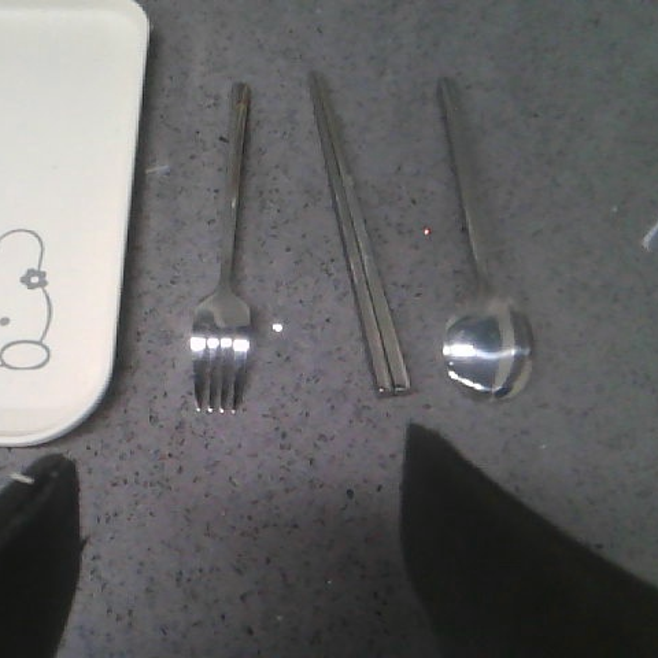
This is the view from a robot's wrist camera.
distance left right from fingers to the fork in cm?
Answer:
left: 0.8 centimeters
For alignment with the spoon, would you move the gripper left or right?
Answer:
right
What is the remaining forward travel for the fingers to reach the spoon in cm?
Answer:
16.8 centimeters
